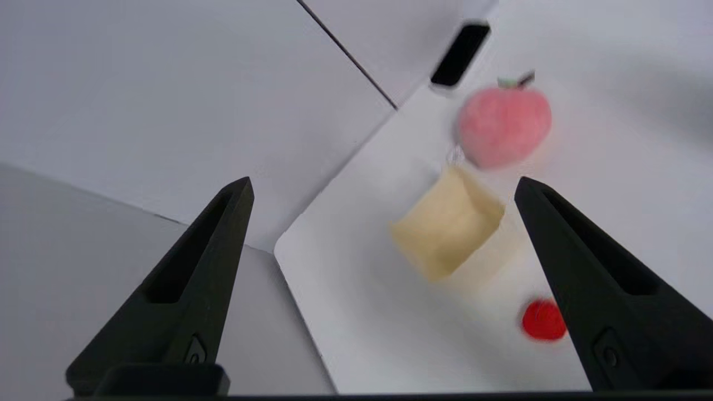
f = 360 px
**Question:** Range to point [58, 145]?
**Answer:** 47.4 cm

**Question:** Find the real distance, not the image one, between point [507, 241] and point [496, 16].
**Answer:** 42.8 cm

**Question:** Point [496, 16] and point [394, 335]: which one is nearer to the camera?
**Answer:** Point [394, 335]

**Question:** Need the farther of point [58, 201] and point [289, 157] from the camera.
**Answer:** Point [289, 157]

